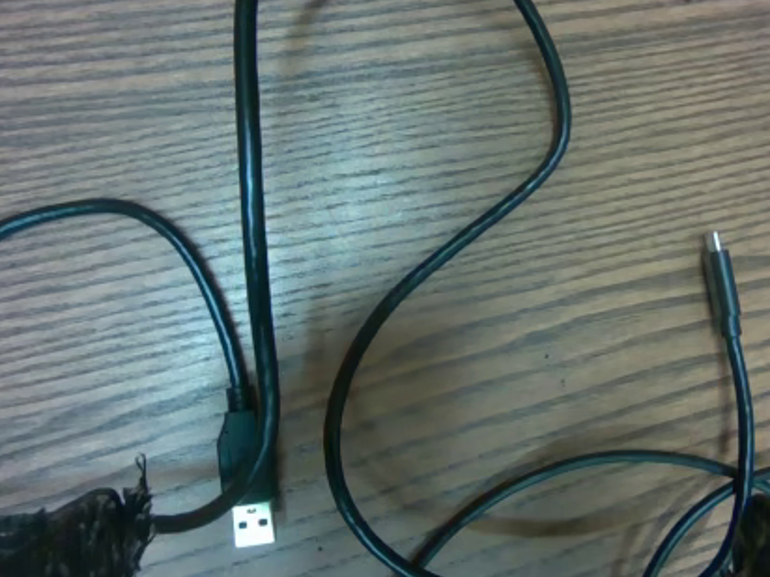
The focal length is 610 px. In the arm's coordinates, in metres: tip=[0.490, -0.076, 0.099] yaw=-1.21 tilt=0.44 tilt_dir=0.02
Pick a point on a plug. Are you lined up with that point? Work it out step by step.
Plug: pixel (238, 445)
Going straight down, the gripper lands at: (393, 405)
Error right in the image ≈ -0.047 m
Error up in the image ≈ -0.010 m
Image right, in the arm's axes = (cos(yaw), sin(yaw)) = (cos(-1.21), sin(-1.21)) = (0.353, -0.936)
Image up, in the arm's axes = (-sin(yaw), cos(yaw)) = (0.936, 0.353)
Move = error right * image right + error up * image up = -0.047 * (0.353, -0.936) + (-0.010) * (0.936, 0.353) = (-0.026, 0.040) m
Target = tip + move = (0.490, -0.076) + (-0.026, 0.040) = (0.464, -0.036) m
Length of the move = sqrt((-0.026)^2 + 0.040^2) = 0.048 m
Lined up (within 0.02 m)? 0.048 >= 0.02, so no
